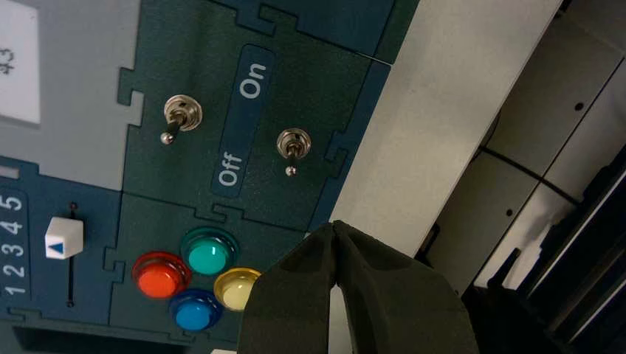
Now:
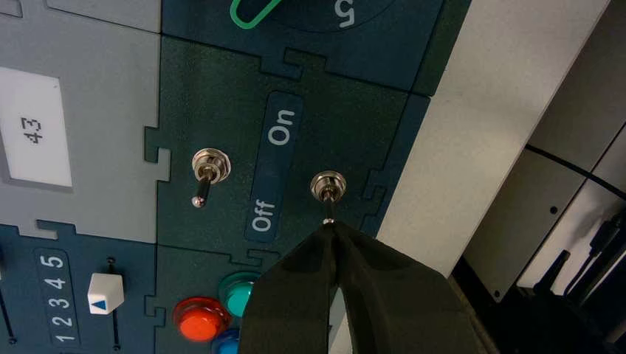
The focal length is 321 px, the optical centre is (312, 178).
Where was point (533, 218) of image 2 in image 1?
[491, 220]
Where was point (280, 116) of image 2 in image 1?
[252, 70]
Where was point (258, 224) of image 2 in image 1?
[224, 178]
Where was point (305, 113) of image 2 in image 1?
[276, 69]
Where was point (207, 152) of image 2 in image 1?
[179, 98]
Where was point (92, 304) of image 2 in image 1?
[49, 246]
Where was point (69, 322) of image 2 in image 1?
[21, 272]
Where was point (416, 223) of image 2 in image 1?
[380, 208]
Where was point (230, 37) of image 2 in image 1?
out of view
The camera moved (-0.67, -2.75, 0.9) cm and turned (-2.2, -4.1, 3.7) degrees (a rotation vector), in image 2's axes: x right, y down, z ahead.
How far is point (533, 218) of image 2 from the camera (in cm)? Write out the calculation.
In image 1: (491, 220)
Lens distortion: small
Corrected for the turn = (491, 220) rotated by (2.2, 4.1, -3.7) degrees = (524, 196)
Parallax in y = 196 - 218 = -22 px
Pixels from centre = 196 - 178 = 18 px
Depth = (focal length * move down - pixels from centre * move ahead) / parallax = (321 * (-2.75) - 18 * 0.9) / (-22) = (-882.75 - 16.2) / (-22) = -898.95 / (-22) = 40.9 cm
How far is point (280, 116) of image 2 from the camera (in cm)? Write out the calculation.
In image 1: (252, 70)
Lens distortion: small
Corrected for the turn = (252, 70) rotated by (2.2, 4.1, -3.7) degrees = (268, 61)
Parallax in y = 61 - 116 = -55 px
Pixels from centre = 61 - 178 = -117 px
Depth = (focal length * move down - pixels from centre * move ahead) / parallax = (321 * (-2.75) - (-117) * 0.9) / (-55) = (-882.75 - (-105.3)) / (-55) = -777.45 / (-55) = 14.1 cm
